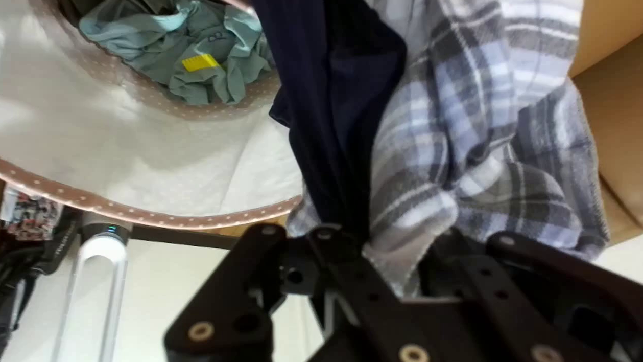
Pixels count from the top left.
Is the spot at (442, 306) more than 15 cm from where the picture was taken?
no
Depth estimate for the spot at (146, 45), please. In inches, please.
The camera is 21.1 in from the spot at (146, 45).
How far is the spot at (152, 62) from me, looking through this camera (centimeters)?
The depth is 55.8 cm.
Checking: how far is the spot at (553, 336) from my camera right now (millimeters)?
That's 74 mm.
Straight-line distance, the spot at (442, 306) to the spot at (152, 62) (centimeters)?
About 58.1 cm.
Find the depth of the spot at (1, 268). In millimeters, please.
1577 mm.
